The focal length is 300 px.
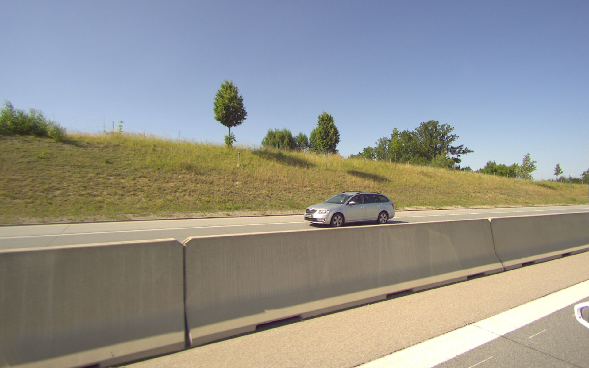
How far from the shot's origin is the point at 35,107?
22267 millimetres

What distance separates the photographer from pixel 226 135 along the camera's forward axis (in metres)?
29.1

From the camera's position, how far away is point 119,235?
9.39 meters

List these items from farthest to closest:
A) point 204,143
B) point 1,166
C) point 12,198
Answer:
point 204,143, point 1,166, point 12,198

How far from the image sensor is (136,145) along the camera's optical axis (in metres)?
23.8

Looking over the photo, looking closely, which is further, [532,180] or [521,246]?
[532,180]

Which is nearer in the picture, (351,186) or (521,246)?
(521,246)

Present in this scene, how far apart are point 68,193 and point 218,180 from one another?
877cm

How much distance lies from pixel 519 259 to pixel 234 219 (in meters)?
10.8

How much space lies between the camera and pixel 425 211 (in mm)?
21028

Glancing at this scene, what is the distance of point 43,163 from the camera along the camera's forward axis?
18.4m

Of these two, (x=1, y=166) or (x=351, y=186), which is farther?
(x=351, y=186)

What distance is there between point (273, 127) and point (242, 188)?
36.5 m

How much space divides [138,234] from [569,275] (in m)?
10.9

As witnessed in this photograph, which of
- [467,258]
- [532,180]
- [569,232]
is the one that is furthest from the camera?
[532,180]

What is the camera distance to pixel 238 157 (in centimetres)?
2695

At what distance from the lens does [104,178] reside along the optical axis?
61.0 feet

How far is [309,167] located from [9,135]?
891 inches

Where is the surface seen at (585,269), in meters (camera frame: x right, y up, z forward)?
(5.55, -1.53, 5.80)

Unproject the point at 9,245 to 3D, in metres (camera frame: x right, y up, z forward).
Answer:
(-7.32, -1.45, 7.69)

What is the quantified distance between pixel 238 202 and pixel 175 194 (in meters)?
3.92

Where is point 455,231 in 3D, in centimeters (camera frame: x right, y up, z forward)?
(295, -82, 561)

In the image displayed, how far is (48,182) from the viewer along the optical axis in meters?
16.7
